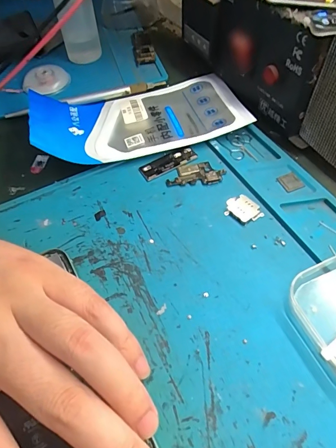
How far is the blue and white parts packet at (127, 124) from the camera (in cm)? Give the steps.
Opposite edges: (29, 140), (255, 118)
Physical size ≈ 18.2 cm
Size in pixels = √((255 - 29)² + (140 - 118)²) = 227 px
Focal length ≈ 350 px
Distance from the camera = focal length × physical size / size in pixels = 350 × 18.2 / 227 = 28.1 cm
